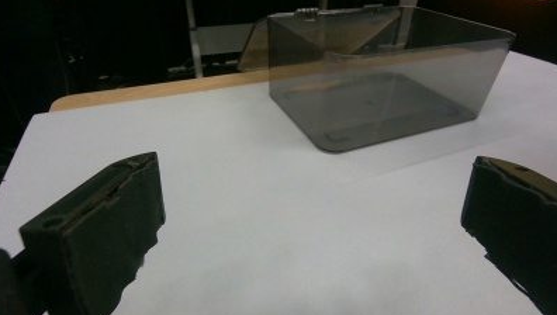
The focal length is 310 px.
distance from the spot at (545, 93) to the box at (379, 76) is roughly 0.35 metres
Straight-line distance, the spot at (476, 33) to the spot at (110, 137): 0.43 metres.
The spot at (440, 100) and the spot at (175, 249) are 0.29 metres apart.
